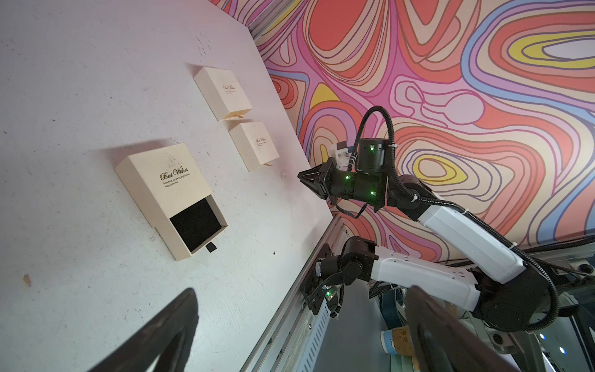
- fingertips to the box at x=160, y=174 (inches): 9
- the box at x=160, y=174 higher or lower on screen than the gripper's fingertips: higher
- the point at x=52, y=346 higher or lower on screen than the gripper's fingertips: lower
